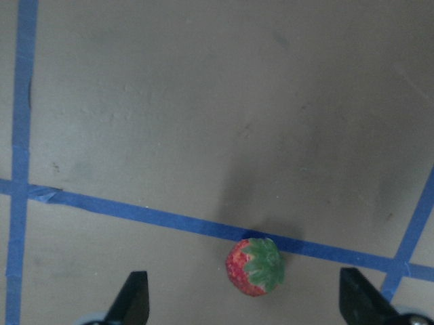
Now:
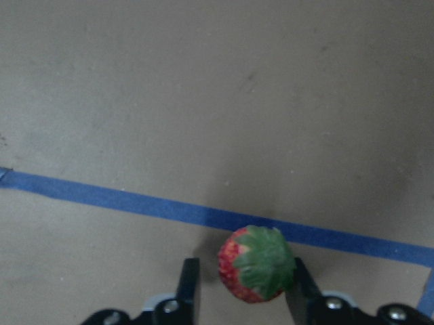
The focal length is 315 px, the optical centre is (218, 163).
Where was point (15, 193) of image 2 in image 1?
[64, 208]
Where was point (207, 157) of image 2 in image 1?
[212, 184]
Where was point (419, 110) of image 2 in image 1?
[375, 154]
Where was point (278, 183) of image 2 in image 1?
[266, 205]
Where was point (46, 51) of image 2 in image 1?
[93, 103]
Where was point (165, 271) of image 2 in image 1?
[177, 270]
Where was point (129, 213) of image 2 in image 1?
[151, 225]
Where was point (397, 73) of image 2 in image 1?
[358, 126]
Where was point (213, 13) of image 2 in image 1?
[220, 79]
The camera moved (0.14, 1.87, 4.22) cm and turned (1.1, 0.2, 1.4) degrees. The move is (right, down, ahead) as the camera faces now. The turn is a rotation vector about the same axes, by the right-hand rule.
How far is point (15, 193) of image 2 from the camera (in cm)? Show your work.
Match in image 1: (64, 208)
Lens distortion: small
With the camera's turn undone = (64, 208) rotated by (-1.1, -0.2, -1.4) degrees = (63, 218)
Disparity in x = 63 − 15 = 48 px
Pixels from centre = 63 − 218 = -155 px
Depth = (focal length × move right − pixels from centre × move ahead) / disparity = (315 × 0.14 − (-155) × 4.22) / 48 = (44.1 − (-654.1)) / 48 = 698.2 / 48 = 14.5 cm
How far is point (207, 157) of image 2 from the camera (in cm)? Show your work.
Match in image 1: (212, 184)
Lens distortion: small
With the camera's turn undone = (212, 184) rotated by (-1.1, -0.2, -1.4) degrees = (211, 190)
Disparity in y = 190 − 157 = 33 px
Pixels from centre = 190 − 163 = 27 px
Depth = (focal length × move down − pixels from centre × move ahead) / disparity = (315 × 1.87 − 27 × 4.22) / 33 = (589.05 − 113.94) / 33 = 475.11 / 33 = 14.4 cm
